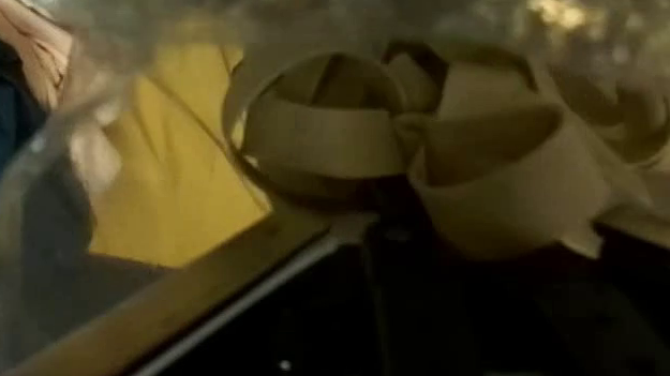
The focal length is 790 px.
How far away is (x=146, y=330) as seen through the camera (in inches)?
3.94

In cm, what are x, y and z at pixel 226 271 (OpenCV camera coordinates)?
(-1.6, 1.2, 11.4)

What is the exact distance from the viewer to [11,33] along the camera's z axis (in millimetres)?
356

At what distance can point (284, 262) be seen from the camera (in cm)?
11.6

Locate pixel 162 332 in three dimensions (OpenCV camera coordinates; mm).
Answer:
(-22, 18, 99)

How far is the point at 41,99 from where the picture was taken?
14.27 inches

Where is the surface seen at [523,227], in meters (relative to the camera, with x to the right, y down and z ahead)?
(0.028, 0.006, 0.123)

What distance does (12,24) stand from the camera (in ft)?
1.173

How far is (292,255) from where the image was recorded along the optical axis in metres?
0.118

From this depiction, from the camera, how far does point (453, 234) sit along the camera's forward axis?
12.5 centimetres

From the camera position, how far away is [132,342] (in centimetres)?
9.8

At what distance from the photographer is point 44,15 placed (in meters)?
0.361
